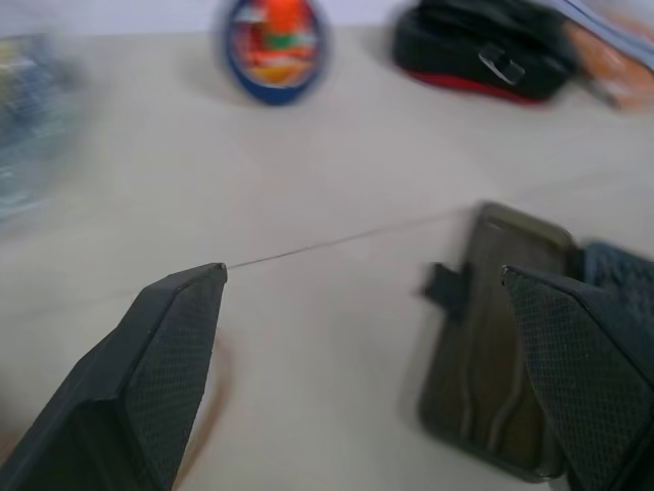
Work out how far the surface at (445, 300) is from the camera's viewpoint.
27.9 centimetres
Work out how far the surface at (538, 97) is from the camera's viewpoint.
48.1 centimetres
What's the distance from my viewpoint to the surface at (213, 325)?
9.5 centimetres
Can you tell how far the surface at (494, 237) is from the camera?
32.4 centimetres
